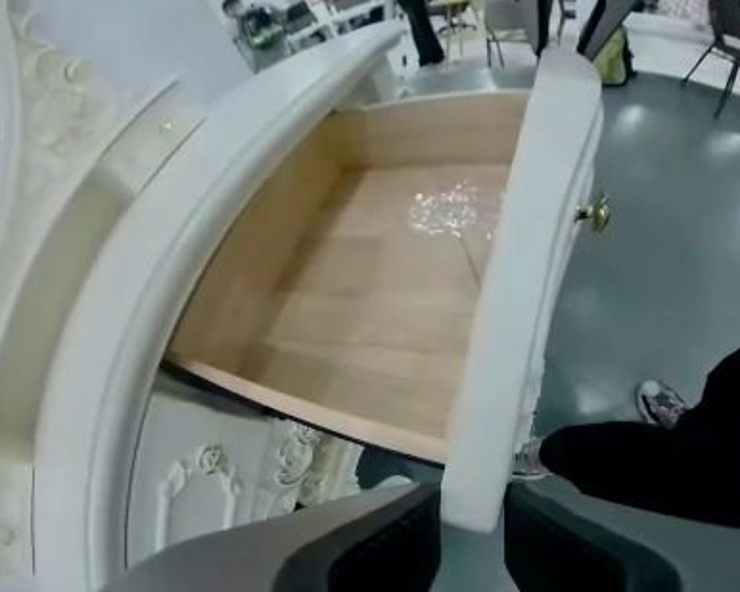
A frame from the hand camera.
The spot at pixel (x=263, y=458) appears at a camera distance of 263 millimeters.
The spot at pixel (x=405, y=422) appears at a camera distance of 192 millimeters.
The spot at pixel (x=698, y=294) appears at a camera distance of 546 millimeters.
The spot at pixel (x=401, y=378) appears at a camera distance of 215 millimeters.
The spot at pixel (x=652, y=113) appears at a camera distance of 983 millimeters.
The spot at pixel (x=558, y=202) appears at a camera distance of 97 millimeters.
